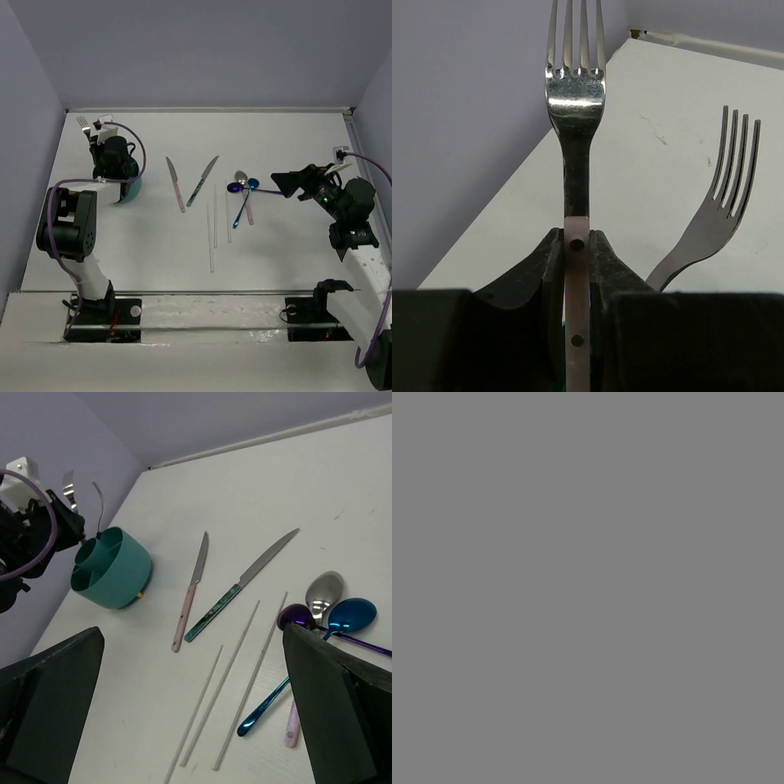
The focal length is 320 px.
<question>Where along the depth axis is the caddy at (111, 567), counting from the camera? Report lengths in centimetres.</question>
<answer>56.3 centimeters.</answer>
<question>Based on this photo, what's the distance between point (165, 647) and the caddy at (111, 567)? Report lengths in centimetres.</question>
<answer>17.0 centimeters.</answer>
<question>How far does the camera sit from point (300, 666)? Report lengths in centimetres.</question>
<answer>12.3 centimeters.</answer>
